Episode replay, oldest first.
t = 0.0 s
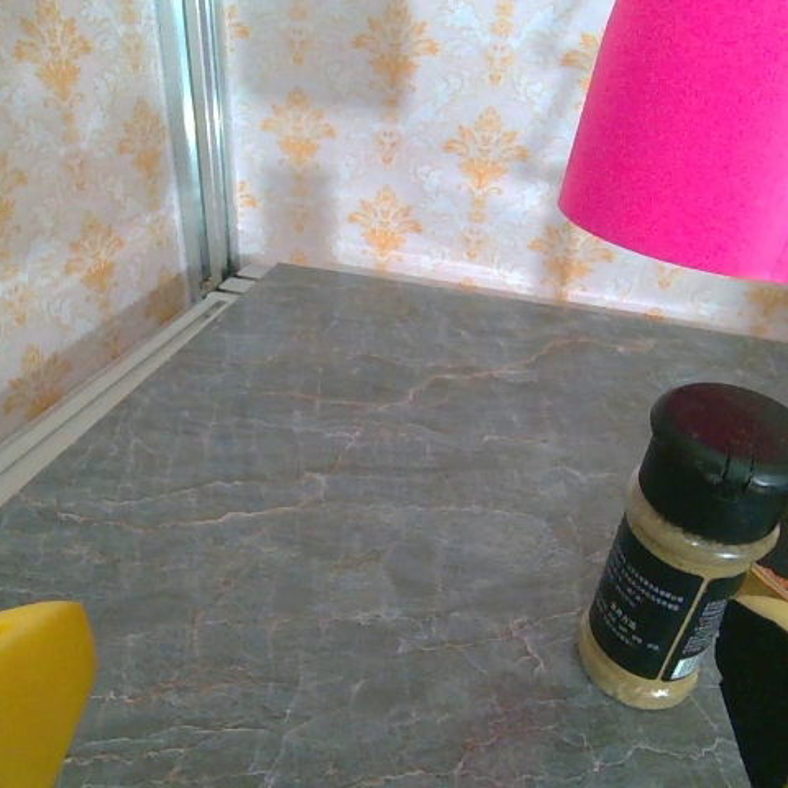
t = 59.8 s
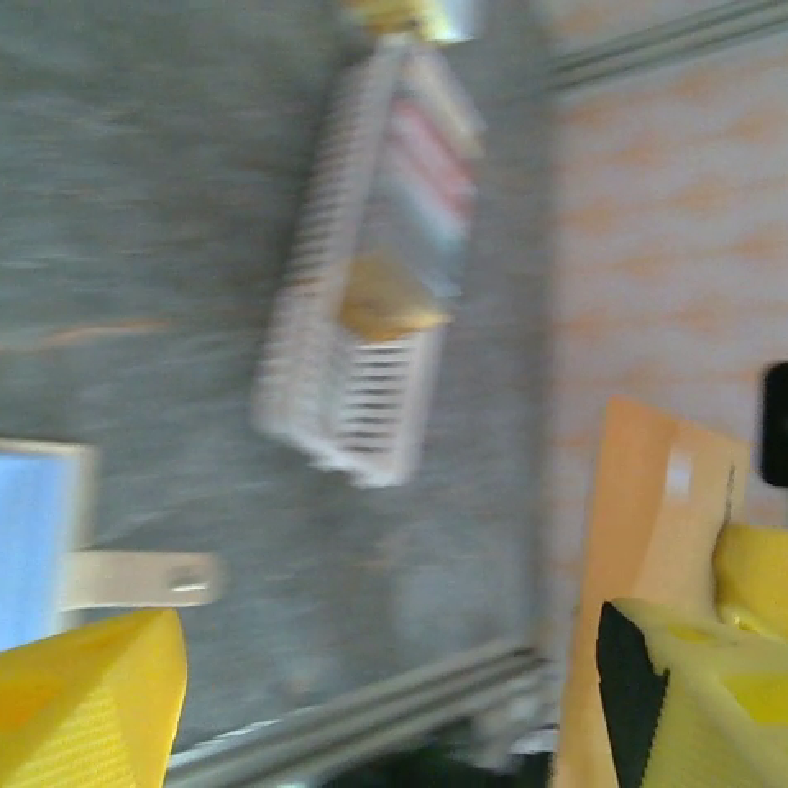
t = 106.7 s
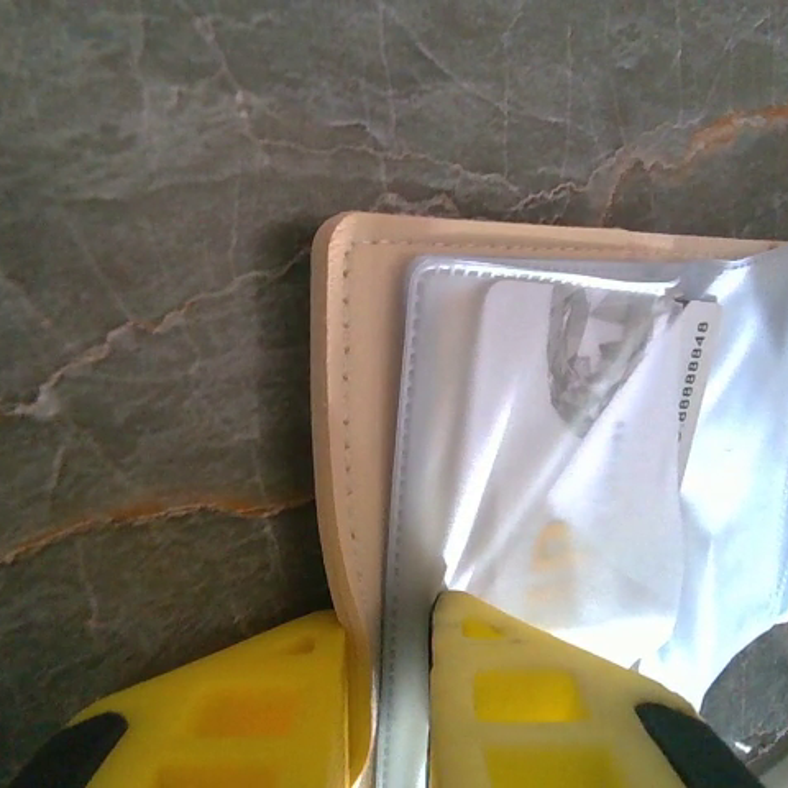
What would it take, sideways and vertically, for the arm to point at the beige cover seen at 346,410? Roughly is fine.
You'd go 1 cm to the left and 3 cm up.

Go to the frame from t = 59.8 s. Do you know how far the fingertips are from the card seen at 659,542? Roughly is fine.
About 5 cm from the card seen at 659,542.

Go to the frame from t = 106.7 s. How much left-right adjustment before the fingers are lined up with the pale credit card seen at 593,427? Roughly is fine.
Probably 3 cm to the right.

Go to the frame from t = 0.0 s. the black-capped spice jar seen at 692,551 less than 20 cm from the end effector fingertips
Yes.

